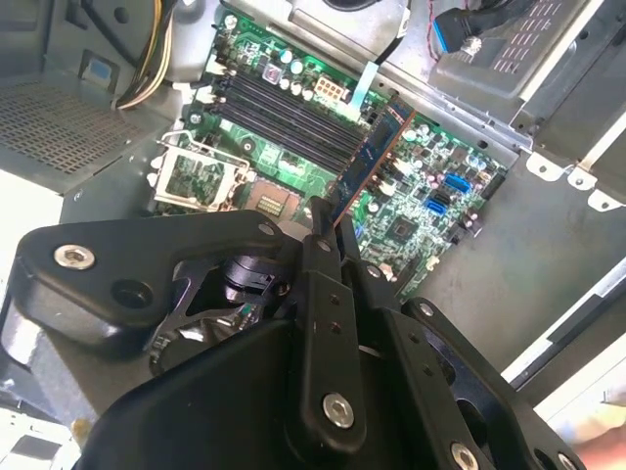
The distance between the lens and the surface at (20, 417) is 21.7 cm.
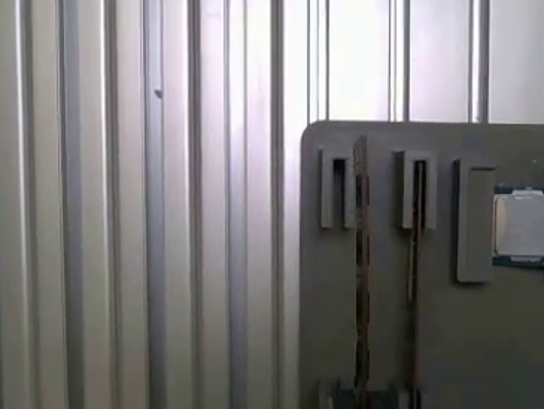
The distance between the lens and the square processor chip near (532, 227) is 26.4 cm.
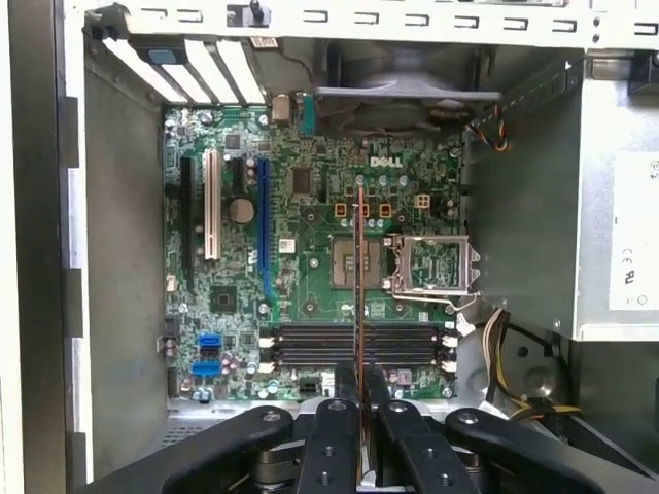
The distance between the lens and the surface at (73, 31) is 17.6 cm.
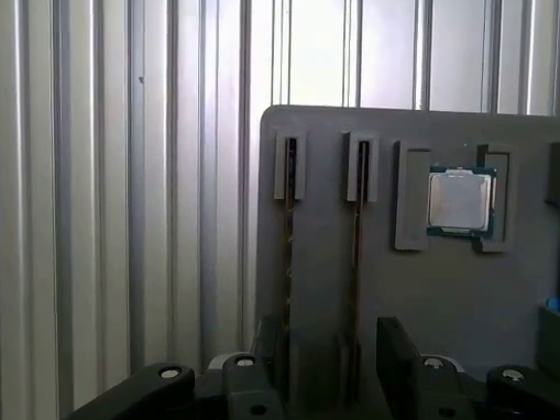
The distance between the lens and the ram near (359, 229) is 22.7 cm.
